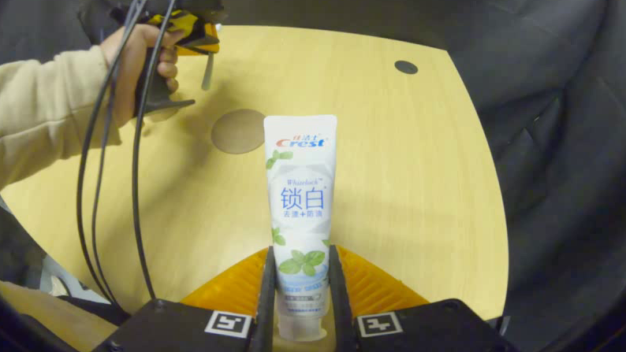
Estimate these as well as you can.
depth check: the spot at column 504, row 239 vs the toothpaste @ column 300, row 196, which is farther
the spot at column 504, row 239
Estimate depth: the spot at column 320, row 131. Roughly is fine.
11 centimetres
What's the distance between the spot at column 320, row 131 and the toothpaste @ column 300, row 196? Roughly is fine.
4 centimetres
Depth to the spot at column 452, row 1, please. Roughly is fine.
36 centimetres
